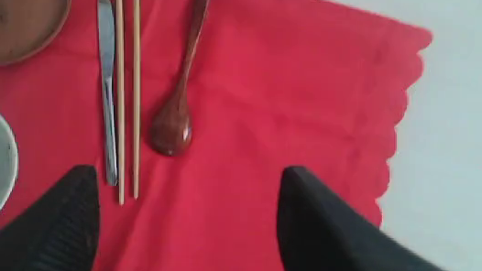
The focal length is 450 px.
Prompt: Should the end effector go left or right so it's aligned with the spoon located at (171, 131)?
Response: Left.

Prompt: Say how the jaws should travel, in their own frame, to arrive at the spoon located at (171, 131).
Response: Left 1.2 cm, down 12.8 cm, forward 28.2 cm.

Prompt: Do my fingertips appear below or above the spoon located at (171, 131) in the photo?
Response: Below.

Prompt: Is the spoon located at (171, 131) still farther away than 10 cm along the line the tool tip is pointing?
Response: Yes.

